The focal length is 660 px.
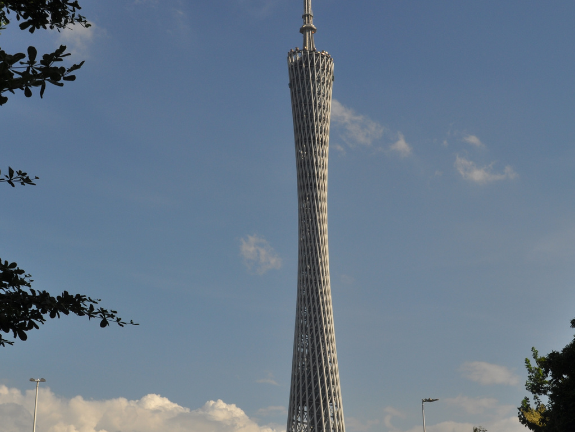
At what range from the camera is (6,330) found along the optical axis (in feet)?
18.6

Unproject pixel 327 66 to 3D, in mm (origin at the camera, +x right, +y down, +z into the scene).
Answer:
(3391, -12500, 55351)

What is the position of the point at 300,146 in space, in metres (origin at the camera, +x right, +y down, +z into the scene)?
(1.07, -5.42, 51.97)

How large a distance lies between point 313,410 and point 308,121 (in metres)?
22.4

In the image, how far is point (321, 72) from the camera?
179 feet

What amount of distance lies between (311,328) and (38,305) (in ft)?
145

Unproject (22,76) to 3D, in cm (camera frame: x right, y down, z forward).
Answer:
(-179, -94, 449)

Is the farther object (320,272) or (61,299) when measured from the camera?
(320,272)

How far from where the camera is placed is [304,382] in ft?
160

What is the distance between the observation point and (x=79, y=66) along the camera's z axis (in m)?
4.61

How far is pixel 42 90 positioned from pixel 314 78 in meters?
50.9

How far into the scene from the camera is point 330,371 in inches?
1909

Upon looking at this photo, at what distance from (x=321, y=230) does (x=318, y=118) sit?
9171mm

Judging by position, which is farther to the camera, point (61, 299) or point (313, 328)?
point (313, 328)

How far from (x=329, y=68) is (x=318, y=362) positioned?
955 inches

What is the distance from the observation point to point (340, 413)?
4865 centimetres

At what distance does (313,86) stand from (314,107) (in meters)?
1.82

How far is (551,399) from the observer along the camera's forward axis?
2136 cm

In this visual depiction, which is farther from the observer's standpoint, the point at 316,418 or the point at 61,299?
the point at 316,418

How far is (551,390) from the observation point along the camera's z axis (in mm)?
21620

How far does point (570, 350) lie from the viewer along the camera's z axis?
20.7 m
